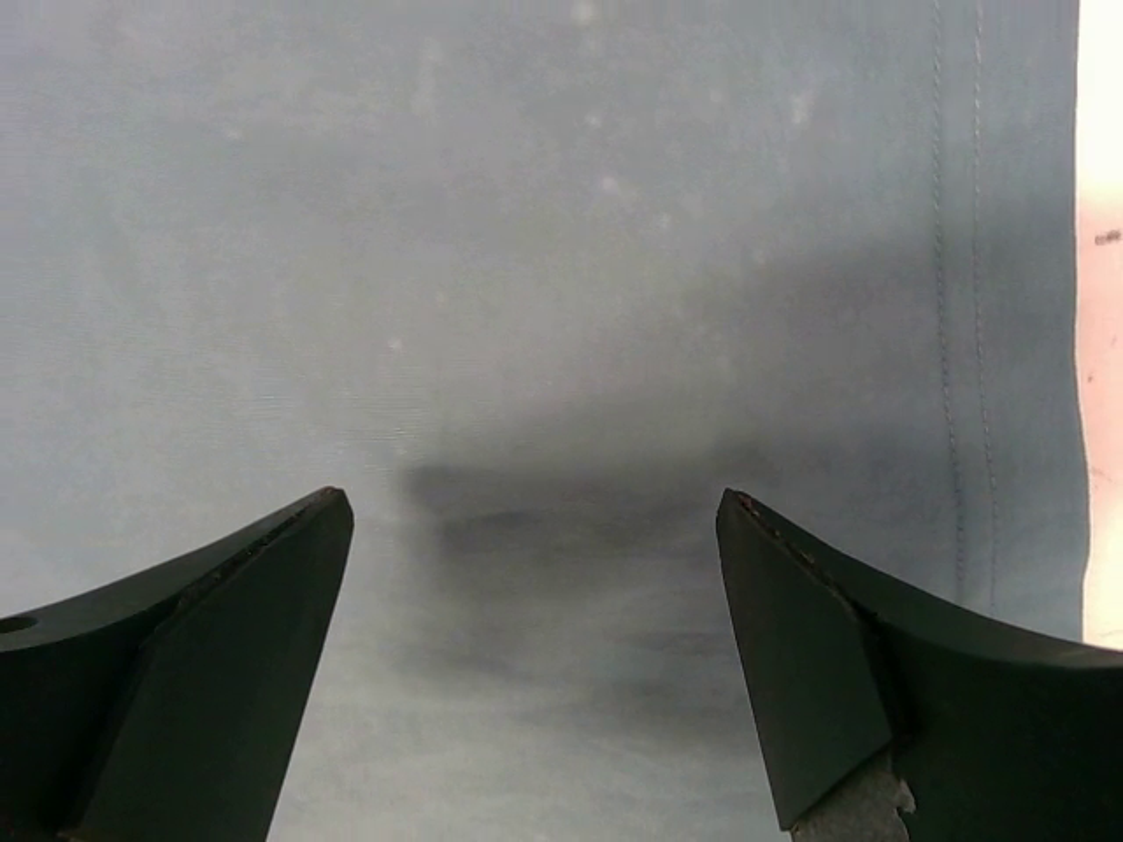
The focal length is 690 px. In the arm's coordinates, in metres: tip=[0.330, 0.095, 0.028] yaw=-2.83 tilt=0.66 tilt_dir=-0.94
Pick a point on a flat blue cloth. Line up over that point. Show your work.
Flat blue cloth: pixel (579, 264)
Where the gripper would land: (554, 481)
Offset right in the picture ≈ 0.006 m
Offset up in the picture ≈ 0.052 m
Picture right, in the arm's axes = (cos(yaw), sin(yaw)) = (cos(-2.83), sin(-2.83)) = (-0.952, -0.307)
Picture up, in the arm's axes = (-sin(yaw), cos(yaw)) = (0.307, -0.952)
Move = offset right × picture right + offset up × picture up = 0.006 × (-0.952, -0.307) + 0.052 × (0.307, -0.952) = (0.010, -0.051) m
New position = tip + move = (0.330, 0.095) + (0.010, -0.051) = (0.340, 0.044) m
Distance to move = √(0.010² + (-0.051)²) = 0.052 m
Lined up to begin with (within 0.02 m)? 0.052 ≥ 0.02, so no
